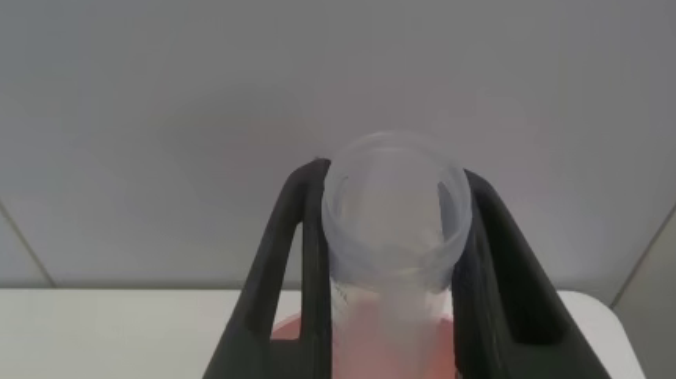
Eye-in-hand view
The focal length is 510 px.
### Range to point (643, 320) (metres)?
0.37

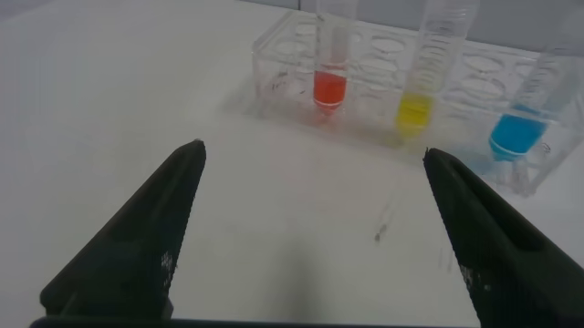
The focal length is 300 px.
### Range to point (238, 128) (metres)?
0.29

